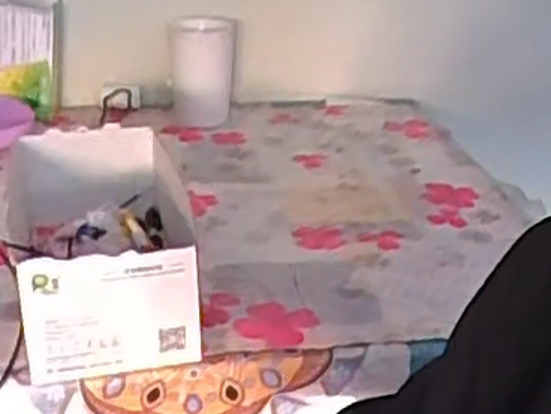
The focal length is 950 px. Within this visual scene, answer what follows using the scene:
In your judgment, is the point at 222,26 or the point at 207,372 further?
the point at 222,26

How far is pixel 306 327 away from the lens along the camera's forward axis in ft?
2.380

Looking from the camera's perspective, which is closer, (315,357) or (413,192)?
(315,357)

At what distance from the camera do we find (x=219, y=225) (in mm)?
889

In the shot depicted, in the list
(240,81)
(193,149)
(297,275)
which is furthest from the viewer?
(240,81)

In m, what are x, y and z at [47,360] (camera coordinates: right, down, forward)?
(-0.157, 0.106, 0.659)

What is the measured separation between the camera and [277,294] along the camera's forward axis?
2.540 ft

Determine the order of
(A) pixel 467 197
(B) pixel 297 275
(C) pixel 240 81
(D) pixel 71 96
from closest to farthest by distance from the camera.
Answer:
(B) pixel 297 275
(A) pixel 467 197
(C) pixel 240 81
(D) pixel 71 96

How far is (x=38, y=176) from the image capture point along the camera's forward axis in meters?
0.843

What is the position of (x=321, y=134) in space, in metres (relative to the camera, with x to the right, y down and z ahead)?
(0.054, -0.086, 1.123)

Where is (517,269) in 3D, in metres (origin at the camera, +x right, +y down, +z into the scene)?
(0.079, 0.020, 0.305)

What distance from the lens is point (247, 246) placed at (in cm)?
84.7

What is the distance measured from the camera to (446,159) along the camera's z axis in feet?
3.516

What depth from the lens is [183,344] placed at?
67.9 centimetres

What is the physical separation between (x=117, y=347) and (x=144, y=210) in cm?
24.2

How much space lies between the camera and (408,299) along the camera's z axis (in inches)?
30.56

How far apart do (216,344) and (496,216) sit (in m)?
0.357

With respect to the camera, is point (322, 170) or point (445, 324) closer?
point (445, 324)

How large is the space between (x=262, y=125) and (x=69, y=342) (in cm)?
54.7

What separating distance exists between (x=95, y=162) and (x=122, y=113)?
1.127 feet

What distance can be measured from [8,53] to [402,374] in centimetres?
61.0

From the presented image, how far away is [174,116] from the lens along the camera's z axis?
1154 mm

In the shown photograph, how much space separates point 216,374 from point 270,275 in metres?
0.131
